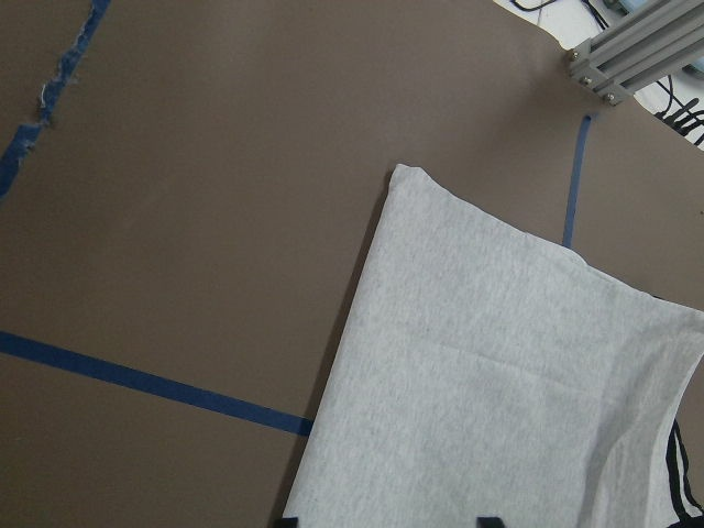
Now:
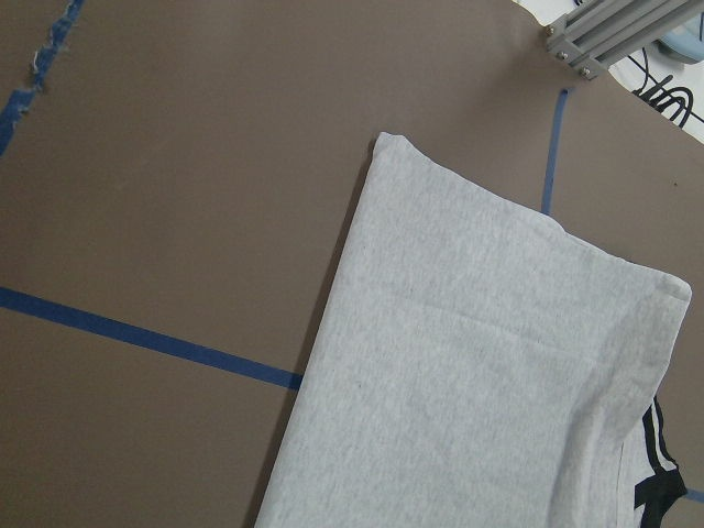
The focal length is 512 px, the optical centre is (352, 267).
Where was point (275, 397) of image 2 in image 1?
[283, 445]
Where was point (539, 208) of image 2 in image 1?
[561, 241]
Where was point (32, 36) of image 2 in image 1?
[40, 69]
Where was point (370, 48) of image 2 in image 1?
[388, 77]
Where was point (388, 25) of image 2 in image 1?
[407, 52]
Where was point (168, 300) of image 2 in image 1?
[175, 344]
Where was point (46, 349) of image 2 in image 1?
[47, 397]
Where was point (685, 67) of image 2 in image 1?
out of view
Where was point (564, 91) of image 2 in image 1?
[587, 118]
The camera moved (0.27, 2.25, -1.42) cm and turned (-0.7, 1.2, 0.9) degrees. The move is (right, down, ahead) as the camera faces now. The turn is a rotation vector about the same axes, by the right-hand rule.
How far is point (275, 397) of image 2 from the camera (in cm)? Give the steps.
Same point in image 1: (283, 445)
Lens distortion: small
Without the rotation = (283, 445) rotated by (0.7, -1.2, -0.9) degrees = (275, 440)
Shift in y = 440 - 397 = 43 px
Pixels from centre = 440 - 267 = 173 px
Depth = (focal length × move down - pixels from centre × move ahead) / shift = (512 × 2.25 - 173 × (-1.42)) / 43 = (1152 - (-245.66)) / 43 = 1397.66 / 43 = 32.5 cm
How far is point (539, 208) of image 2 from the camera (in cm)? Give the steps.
Same point in image 1: (561, 241)
Lens distortion: small
Without the rotation = (561, 241) rotated by (0.7, -1.2, -0.9) degrees = (548, 232)
Shift in y = 232 - 208 = 24 px
Pixels from centre = 232 - 267 = -35 px
Depth = (focal length × move down - pixels from centre × move ahead) / shift = (512 × 2.25 - (-35) × (-1.42)) / 24 = (1152 - 49.7) / 24 = 1102.3 / 24 = 45.9 cm
